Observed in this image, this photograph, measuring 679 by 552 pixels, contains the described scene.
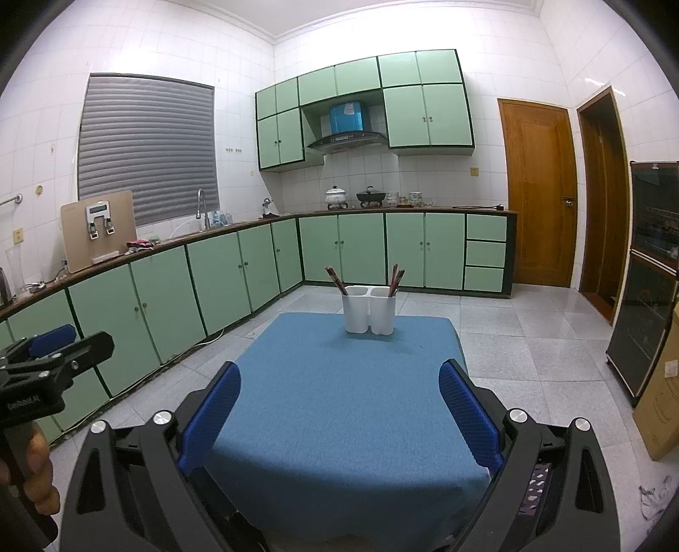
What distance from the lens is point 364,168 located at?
108.24 inches

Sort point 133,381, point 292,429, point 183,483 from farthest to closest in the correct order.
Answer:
1. point 133,381
2. point 292,429
3. point 183,483

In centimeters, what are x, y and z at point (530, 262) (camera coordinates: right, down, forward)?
(210.3, -29.1, 229.8)

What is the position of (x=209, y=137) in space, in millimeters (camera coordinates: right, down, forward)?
(-1315, -1526, 2055)

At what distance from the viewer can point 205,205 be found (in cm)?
208.1

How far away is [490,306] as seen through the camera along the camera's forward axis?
6.493 feet

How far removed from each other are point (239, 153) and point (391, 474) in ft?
10.060

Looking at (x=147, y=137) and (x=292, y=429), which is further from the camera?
(x=147, y=137)

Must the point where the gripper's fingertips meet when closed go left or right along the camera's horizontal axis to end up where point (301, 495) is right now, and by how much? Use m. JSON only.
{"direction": "left", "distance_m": 0.066}

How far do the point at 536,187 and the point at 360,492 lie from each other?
2.995m

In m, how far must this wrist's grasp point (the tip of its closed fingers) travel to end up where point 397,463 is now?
0.332

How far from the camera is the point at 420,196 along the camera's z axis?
2.233 meters

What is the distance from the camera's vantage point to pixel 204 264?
1.681m

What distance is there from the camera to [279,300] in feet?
8.297

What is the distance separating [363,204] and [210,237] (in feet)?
5.286

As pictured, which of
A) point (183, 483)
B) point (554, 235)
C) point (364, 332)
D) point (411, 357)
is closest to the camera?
point (183, 483)

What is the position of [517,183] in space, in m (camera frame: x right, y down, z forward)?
(1.863, -1.108, 2.096)

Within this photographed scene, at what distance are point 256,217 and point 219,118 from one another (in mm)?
1262

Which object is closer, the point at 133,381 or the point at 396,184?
the point at 133,381

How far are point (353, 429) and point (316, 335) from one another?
1.240ft

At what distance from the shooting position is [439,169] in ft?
7.926

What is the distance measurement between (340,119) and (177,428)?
9.669 feet

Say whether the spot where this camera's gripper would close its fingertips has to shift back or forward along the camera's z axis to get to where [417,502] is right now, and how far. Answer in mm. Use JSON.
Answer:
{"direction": "forward", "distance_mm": 156}

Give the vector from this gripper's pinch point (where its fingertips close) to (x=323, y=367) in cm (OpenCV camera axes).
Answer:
(-4.1, 15.5, 48.5)

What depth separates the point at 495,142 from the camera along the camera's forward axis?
80.55 inches

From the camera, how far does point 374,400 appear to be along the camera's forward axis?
0.492 m

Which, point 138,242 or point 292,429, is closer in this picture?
point 292,429
